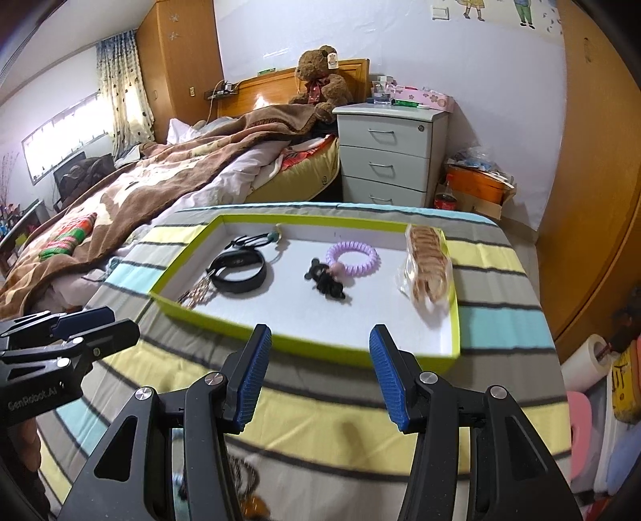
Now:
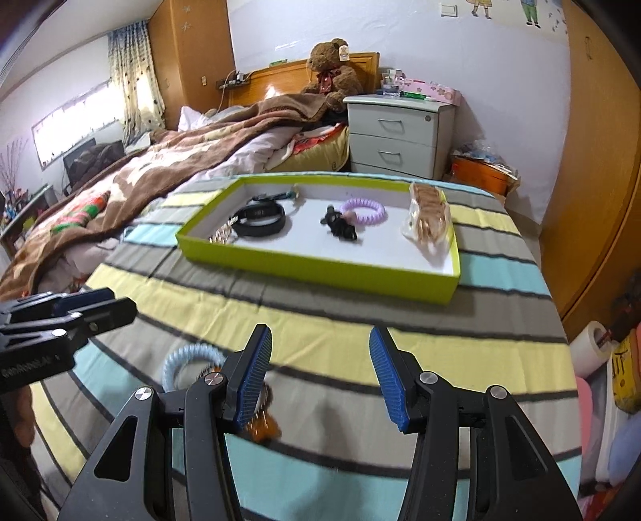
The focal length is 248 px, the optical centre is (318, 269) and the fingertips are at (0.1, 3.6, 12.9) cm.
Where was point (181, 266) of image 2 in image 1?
[160, 323]
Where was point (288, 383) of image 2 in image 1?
[273, 467]
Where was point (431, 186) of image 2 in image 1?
[429, 229]
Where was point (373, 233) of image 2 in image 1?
[365, 285]
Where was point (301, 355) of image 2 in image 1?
[286, 439]
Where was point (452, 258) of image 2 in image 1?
[451, 324]
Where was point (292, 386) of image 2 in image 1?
[278, 470]
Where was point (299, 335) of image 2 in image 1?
[283, 417]
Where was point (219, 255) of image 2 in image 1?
[196, 319]
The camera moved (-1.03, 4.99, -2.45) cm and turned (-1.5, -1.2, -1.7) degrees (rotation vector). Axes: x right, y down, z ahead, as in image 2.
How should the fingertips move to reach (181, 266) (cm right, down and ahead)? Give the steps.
Same point in image 1: (160, 323)
Lens distortion: too large to triangulate
Depth: about 24.6 cm
Right of the camera: about -15.3 cm
Down from the camera: about -0.3 cm
From the fingertips = (right, down, depth) - fingertips = (-15.3, -0.3, 24.6) - (0.1, 3.6, 12.9) = (-15.4, -3.9, 11.7) cm
Between the fingers? no
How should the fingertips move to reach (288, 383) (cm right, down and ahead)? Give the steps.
Same point in image 1: (273, 467)
Lens distortion: too large to triangulate
Depth: about 14.9 cm
Right of the camera: about -2.0 cm
Down from the camera: about 7.5 cm
From the fingertips = (right, down, depth) - fingertips = (-2.0, 7.5, 14.9) - (0.1, 3.6, 12.9) = (-2.1, 3.9, 2.0) cm
Between the fingers? no
